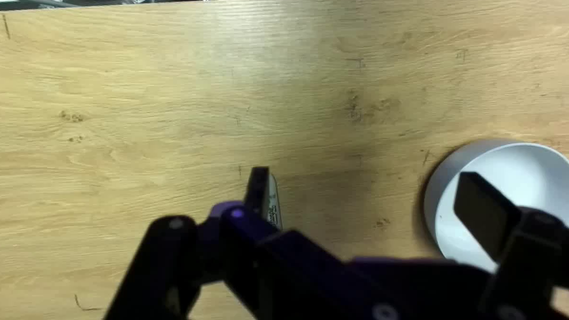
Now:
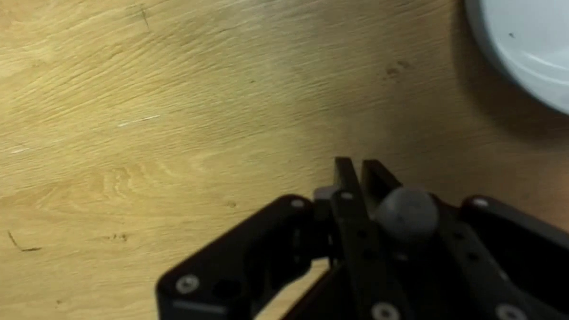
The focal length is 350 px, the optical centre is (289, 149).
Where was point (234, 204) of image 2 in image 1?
hidden
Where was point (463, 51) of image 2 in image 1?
[416, 219]
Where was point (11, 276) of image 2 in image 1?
out of view
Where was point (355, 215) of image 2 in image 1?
on the gripper
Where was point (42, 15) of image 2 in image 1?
[166, 157]
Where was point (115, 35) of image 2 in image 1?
[216, 178]
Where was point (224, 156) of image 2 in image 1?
hidden
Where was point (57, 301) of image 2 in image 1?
out of view
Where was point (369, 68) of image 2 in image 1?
[367, 220]
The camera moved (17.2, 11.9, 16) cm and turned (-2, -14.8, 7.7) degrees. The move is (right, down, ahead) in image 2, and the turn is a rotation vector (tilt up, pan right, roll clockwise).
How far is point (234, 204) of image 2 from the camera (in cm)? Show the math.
Match in image 1: hidden, so can't triangulate
Estimated depth ≈ 32.8 cm
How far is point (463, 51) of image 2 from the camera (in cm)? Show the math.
Match in image 1: (416, 219)
Lens distortion: small
Without the rotation = (416, 219) rotated by (2, 14.8, -7.7) degrees = (539, 189)
Shift in y = 189 − 51 = 138 px
Pixels from centre = 189 − 149 = 40 px
Depth = (focal length × move down − pixels from centre × move ahead) / shift = (350 × 11.9 − 40 × 16) / 138 = (4165 − 640) / 138 = 3525 / 138 = 25.5 cm
